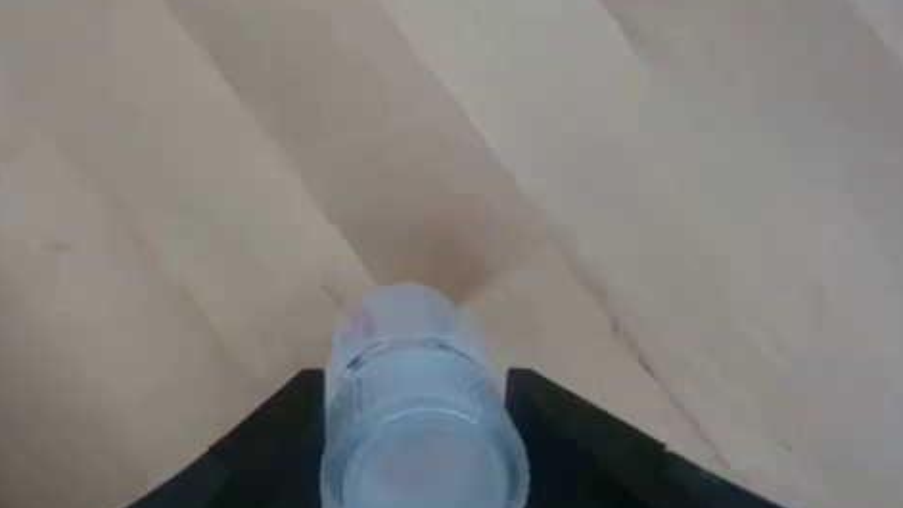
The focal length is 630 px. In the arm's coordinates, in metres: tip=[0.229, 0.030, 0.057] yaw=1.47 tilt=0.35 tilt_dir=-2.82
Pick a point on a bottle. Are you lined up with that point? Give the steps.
Bottle: pixel (424, 468)
Spot straight below the gripper: (422, 400)
Gap right in the picture ≈ 0.001 m
Gap up in the picture ≈ -0.005 m
Picture right, in the arm's axes = (cos(yaw), sin(yaw)) = (cos(1.47), sin(1.47)) = (0.101, 0.995)
Picture up, in the arm's axes = (-sin(yaw), cos(yaw)) = (-0.995, 0.101)
Move = gap right * picture right + gap up * picture up = 0.001 * (0.101, 0.995) + (-0.005) * (-0.995, 0.101) = (0.005, 0.000) m
New position = tip + move = (0.229, 0.030) + (0.005, 0.000) = (0.234, 0.030) m
Distance to move = sqrt(0.005^2 + 0.000^2) = 0.005 m
Lined up (within 0.02 m)? 0.005 < 0.02, so yes
